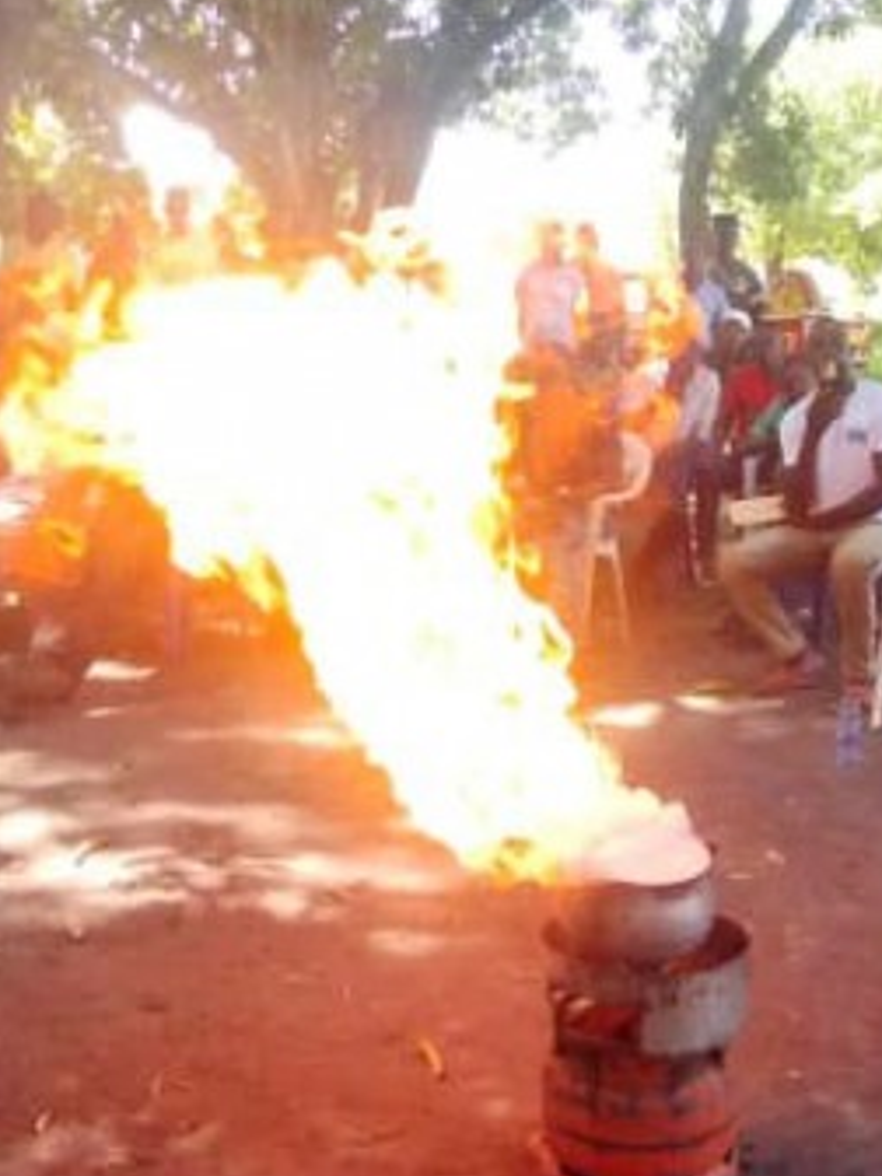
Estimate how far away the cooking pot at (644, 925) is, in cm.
370.5
